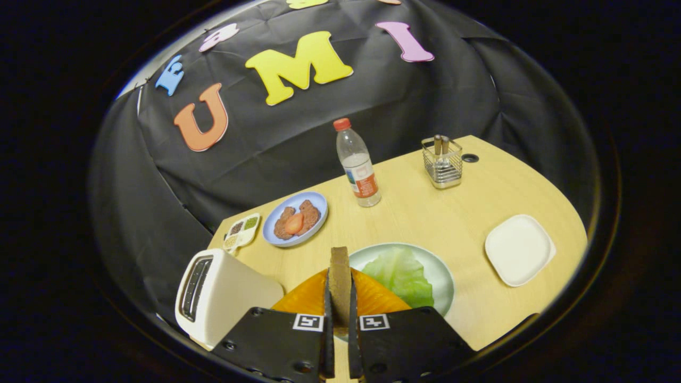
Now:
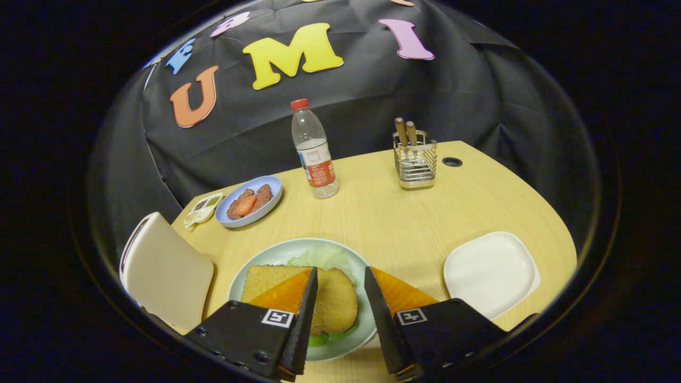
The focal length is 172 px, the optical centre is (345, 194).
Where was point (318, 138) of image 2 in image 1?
[359, 153]
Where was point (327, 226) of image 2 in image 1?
[384, 231]
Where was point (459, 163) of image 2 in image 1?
[476, 158]
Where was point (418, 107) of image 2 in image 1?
[427, 107]
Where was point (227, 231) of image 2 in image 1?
[281, 251]
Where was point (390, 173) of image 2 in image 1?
[422, 176]
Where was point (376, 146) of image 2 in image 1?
[398, 149]
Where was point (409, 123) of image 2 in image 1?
[445, 138]
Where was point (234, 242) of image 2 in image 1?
[294, 260]
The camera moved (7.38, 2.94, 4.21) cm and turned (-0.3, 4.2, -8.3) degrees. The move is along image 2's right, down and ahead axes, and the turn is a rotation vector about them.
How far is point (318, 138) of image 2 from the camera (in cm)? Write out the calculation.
In image 1: (359, 153)
Lens distortion: too large to triangulate
Estimated depth ~ 29.9 cm
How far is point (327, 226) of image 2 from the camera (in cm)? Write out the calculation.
In image 1: (384, 231)
Lens distortion: too large to triangulate
Estimated depth ~ 30.2 cm
